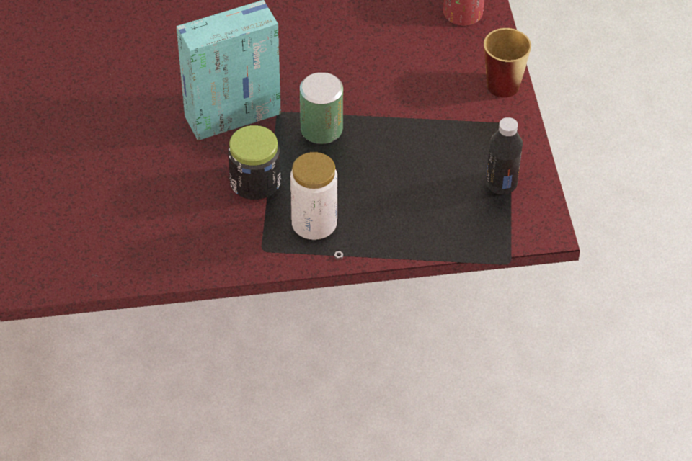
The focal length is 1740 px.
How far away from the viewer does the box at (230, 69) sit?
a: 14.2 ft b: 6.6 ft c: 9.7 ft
c
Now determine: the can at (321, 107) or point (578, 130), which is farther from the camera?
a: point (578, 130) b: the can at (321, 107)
a
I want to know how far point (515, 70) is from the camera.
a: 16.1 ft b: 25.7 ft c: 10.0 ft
c
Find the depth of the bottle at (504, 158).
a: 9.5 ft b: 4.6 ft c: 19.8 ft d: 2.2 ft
a
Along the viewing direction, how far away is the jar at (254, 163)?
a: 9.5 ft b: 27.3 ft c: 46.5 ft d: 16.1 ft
a
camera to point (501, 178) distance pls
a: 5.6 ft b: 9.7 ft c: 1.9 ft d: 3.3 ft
b
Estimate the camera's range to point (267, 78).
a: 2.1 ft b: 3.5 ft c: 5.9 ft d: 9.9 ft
d
